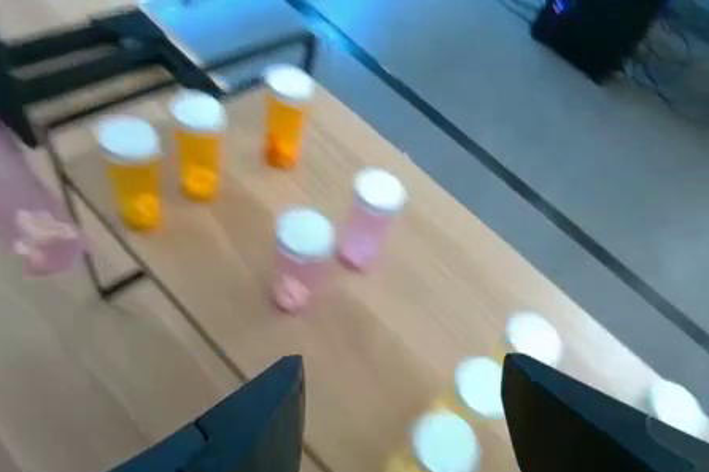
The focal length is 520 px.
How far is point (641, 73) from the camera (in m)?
2.631
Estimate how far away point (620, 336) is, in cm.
166.1
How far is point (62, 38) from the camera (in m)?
0.546
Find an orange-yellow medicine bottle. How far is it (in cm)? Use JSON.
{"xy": [196, 108], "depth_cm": 27.1}
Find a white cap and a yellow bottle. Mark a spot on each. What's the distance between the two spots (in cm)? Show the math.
White cap: at (445, 447), depth ≈ 20.3 cm
Yellow bottle: at (124, 134), depth ≈ 25.3 cm
Offset across the image ≈ 20.4 cm
Depth offset = 25.3 - 20.3 = 5.0 cm
Total distance = √(offset across the image² + depth offset²) = √(20.4² + 5.0²) = 21.0 cm
